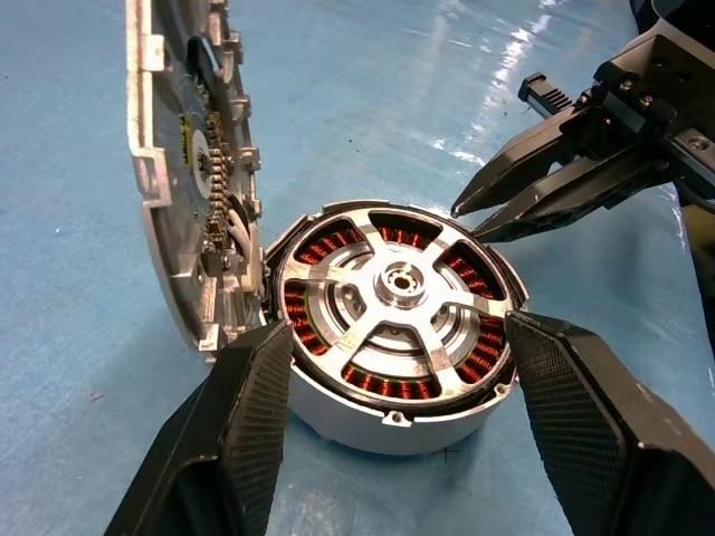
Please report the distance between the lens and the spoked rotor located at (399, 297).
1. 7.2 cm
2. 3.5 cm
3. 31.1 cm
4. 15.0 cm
4.
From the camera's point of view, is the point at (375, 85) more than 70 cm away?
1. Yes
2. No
2.
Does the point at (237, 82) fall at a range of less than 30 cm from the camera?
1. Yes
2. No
1.
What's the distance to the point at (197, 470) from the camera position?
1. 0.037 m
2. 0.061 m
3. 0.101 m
2.
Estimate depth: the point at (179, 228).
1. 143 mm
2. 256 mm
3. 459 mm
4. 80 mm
4.
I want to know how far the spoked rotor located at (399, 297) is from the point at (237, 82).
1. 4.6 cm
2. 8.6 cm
2.
